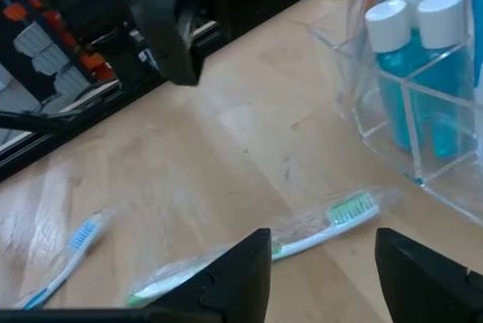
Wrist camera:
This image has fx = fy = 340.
<question>Say whether the blue bottle @ <442, 10> is left of the gripper. Answer yes or no.</question>
<answer>no</answer>
<question>How far is the blue bottle @ <442, 10> displaced vertically from the end effector's aim, in the end effector frame, in m?</question>
<answer>up by 0.077 metres</answer>
<question>What distance separates the blue bottle @ <442, 10> from the camera, in m?</question>
<answer>0.159 metres</answer>
<question>sideways offset the white toothbrush @ <85, 237> vs gripper
[m]</question>
<answer>left by 0.190 metres</answer>
